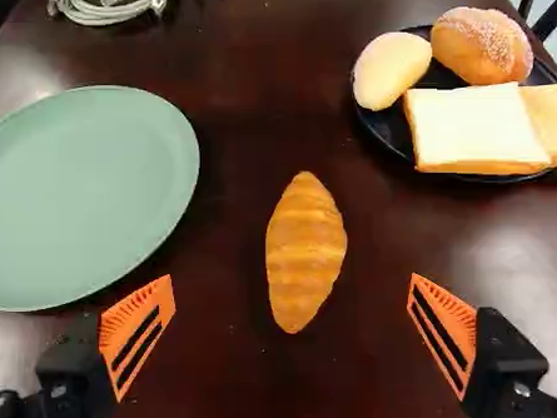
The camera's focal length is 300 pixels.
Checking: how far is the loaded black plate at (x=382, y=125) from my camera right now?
33.0 centimetres
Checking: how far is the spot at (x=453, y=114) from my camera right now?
29.8 centimetres
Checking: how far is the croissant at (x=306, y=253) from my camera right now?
22.6 centimetres
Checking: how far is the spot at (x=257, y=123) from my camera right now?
35.0 centimetres
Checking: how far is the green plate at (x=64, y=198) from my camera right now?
30.3 centimetres
